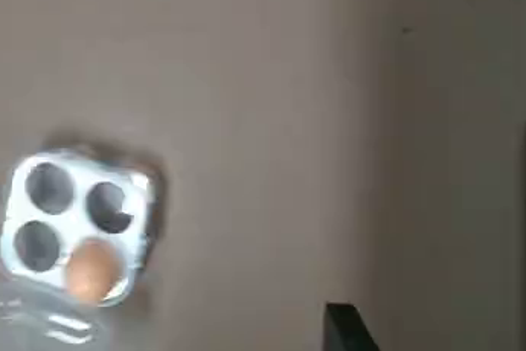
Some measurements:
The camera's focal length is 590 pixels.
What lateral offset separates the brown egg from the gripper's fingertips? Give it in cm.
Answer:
left: 6.1 cm
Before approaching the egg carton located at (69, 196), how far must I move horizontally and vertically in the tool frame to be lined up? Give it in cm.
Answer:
left: 8.4 cm, down: 4.3 cm
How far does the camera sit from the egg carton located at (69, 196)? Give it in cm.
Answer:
44.5 cm
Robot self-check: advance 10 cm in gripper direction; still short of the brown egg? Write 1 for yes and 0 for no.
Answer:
1
